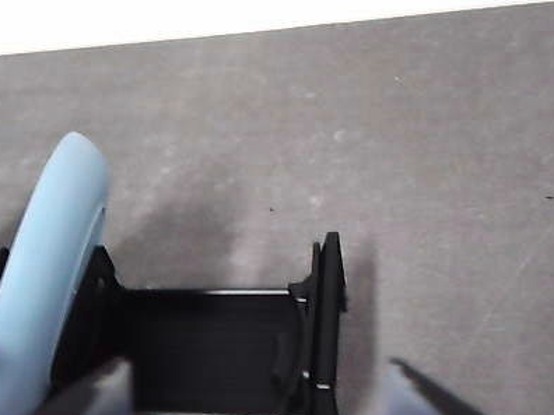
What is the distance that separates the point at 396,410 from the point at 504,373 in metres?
0.332

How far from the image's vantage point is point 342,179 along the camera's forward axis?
0.567 meters

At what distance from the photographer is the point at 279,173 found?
58.6 cm

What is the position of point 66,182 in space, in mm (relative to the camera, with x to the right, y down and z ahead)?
(-111, -13, 332)

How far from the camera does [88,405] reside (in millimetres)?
100

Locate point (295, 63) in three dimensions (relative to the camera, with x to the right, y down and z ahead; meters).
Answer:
(0.020, -0.157, 0.702)

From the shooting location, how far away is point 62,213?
1.061ft

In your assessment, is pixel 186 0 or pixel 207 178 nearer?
pixel 207 178

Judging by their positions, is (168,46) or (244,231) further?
(168,46)

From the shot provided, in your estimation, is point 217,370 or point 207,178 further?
point 207,178

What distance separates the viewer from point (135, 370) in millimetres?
454

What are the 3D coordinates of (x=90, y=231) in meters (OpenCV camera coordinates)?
(-0.107, 0.014, 0.358)

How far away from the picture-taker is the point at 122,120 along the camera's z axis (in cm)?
67.8

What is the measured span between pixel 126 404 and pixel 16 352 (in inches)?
8.50

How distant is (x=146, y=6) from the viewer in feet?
2.483

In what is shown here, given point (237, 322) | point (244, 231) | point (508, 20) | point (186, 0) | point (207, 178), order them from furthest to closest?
point (186, 0) → point (508, 20) → point (207, 178) → point (244, 231) → point (237, 322)

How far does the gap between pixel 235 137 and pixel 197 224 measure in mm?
116

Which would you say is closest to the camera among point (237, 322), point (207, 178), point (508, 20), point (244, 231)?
point (237, 322)

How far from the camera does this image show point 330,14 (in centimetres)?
74.6

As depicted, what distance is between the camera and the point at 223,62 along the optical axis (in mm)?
727

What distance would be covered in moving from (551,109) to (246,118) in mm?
285

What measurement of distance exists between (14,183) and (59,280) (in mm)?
349

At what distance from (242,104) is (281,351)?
316mm
